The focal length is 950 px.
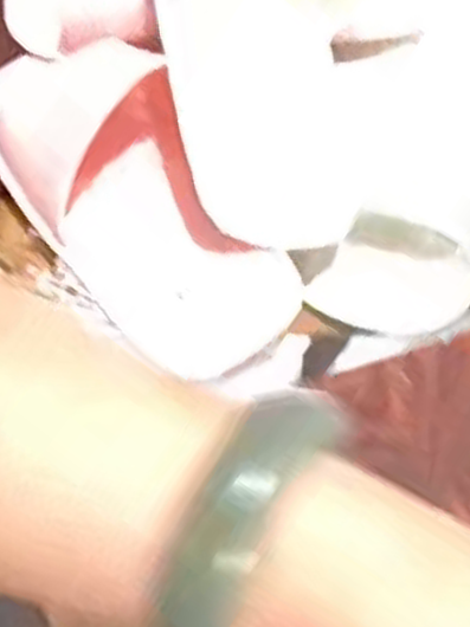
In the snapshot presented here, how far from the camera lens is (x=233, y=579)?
0.189m

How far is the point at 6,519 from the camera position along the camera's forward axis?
0.645 feet

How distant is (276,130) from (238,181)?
4.1cm

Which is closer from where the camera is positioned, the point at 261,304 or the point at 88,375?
the point at 88,375

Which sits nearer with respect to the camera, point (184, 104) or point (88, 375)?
point (88, 375)

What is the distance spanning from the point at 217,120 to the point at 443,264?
128 millimetres

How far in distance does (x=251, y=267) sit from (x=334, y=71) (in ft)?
0.417

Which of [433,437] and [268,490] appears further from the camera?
[433,437]

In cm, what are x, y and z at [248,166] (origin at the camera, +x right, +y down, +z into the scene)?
(0.6, -6.8, 43.9)

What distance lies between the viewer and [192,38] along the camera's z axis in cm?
45.1

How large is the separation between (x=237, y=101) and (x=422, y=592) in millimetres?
309

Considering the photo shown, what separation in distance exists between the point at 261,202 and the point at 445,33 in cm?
14.5

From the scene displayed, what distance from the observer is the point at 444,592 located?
0.187 metres

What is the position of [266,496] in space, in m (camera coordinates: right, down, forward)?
(0.006, 0.037, 0.191)

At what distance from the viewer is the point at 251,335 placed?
16.02 inches

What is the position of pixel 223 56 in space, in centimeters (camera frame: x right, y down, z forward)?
(-0.6, -12.3, 45.7)

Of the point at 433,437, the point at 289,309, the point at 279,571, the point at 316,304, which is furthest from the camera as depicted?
the point at 316,304

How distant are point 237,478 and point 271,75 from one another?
12.34 inches

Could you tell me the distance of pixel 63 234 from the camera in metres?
0.458

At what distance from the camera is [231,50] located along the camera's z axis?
460 mm

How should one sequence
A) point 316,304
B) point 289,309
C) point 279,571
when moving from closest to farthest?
point 279,571, point 289,309, point 316,304

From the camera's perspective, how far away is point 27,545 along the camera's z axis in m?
0.197

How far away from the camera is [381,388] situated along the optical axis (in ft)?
1.243
